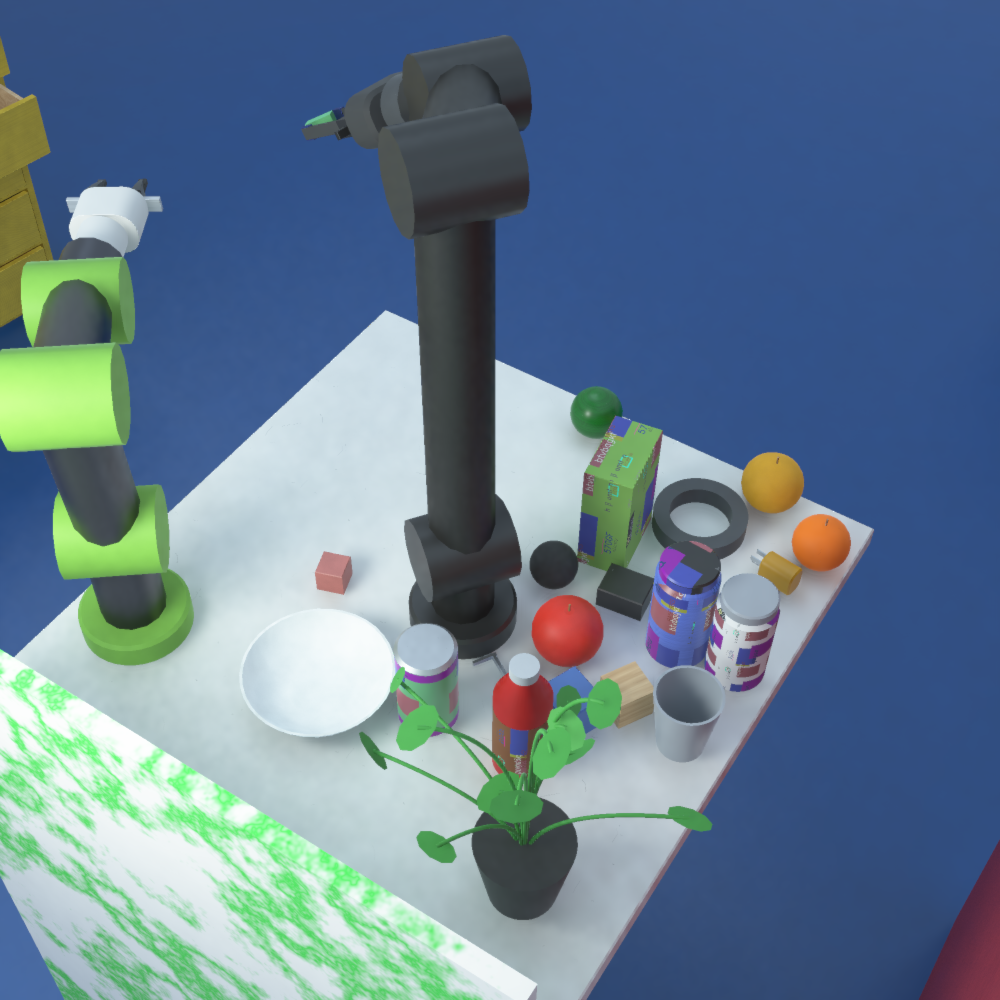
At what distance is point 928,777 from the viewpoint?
2371mm

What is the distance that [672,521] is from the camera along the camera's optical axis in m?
1.724

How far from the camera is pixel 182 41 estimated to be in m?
3.845

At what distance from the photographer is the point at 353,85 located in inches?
146.24

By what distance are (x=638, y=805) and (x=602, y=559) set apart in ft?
1.032

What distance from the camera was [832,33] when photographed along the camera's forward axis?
3.913 metres

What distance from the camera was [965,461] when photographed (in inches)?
112.22

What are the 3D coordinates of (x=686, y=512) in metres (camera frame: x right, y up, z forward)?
(0.228, -0.015, 1.766)

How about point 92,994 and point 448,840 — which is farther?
point 92,994

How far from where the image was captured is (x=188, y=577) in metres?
1.688

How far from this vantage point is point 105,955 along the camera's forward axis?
5.746ft

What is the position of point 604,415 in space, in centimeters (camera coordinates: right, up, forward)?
(13.0, 10.5, 180.0)

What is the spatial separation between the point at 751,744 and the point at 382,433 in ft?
3.080

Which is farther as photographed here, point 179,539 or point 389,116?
point 179,539

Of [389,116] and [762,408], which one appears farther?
[762,408]

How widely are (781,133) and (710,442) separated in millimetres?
1110

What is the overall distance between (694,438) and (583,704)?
144.0 centimetres
